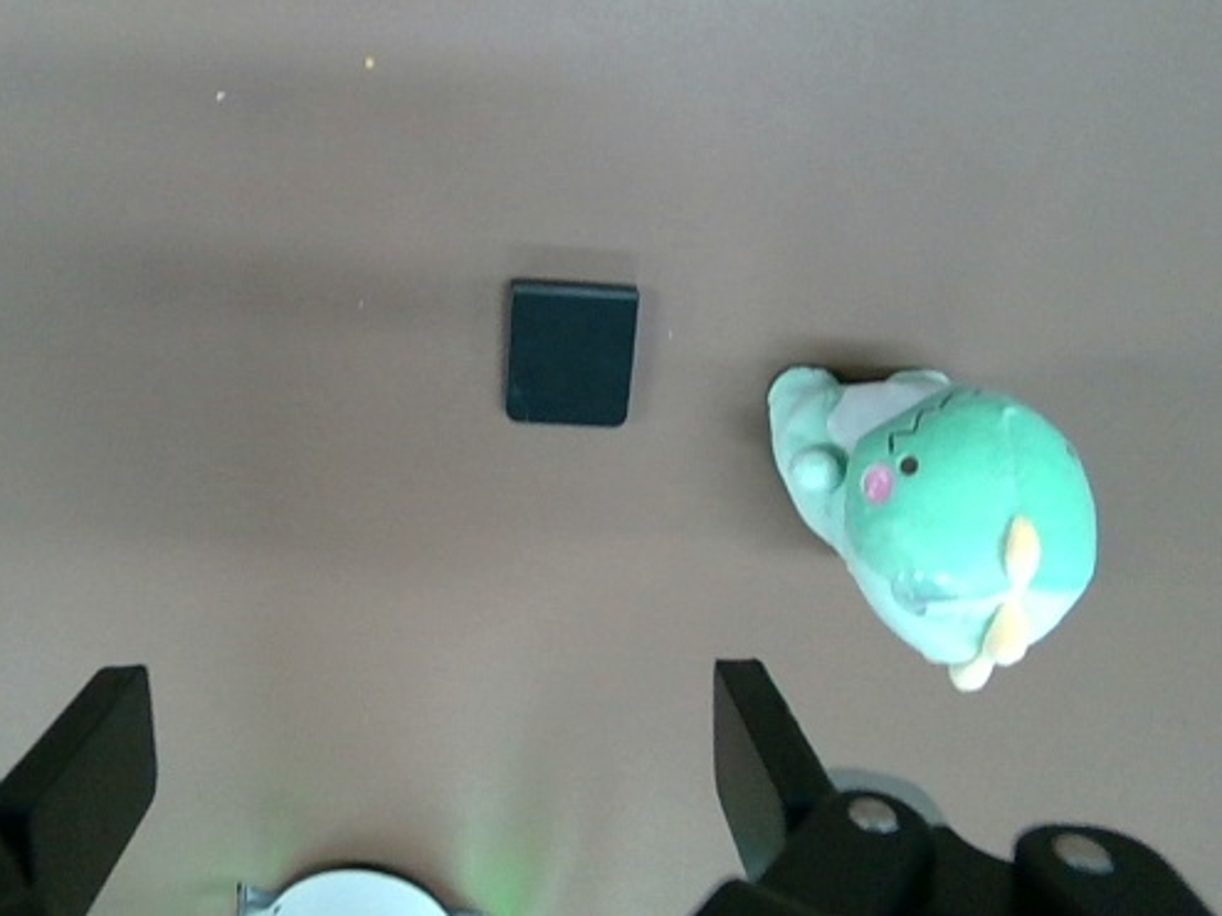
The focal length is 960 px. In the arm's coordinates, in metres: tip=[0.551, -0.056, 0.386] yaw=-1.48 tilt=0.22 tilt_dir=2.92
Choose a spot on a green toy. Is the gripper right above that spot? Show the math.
Green toy: pixel (954, 502)
Where the gripper would land: (515, 217)
Gap right in the picture ≈ 0.186 m
Gap up in the picture ≈ -0.083 m
Picture right, in the arm's axes = (cos(yaw), sin(yaw)) = (cos(-1.48), sin(-1.48)) = (0.091, -0.996)
Picture up, in the arm's axes = (-sin(yaw), cos(yaw)) = (0.996, 0.091)
Move = gap right * picture right + gap up * picture up = 0.186 * (0.091, -0.996) + (-0.083) * (0.996, 0.091) = (-0.066, -0.193) m
Goal = tip + move = (0.551, -0.056) + (-0.066, -0.193) = (0.485, -0.249) m
Length of the move = sqrt((-0.066)^2 + (-0.193)^2) = 0.204 m
Lined up (within 0.02 m)? 0.204 >= 0.02, so no
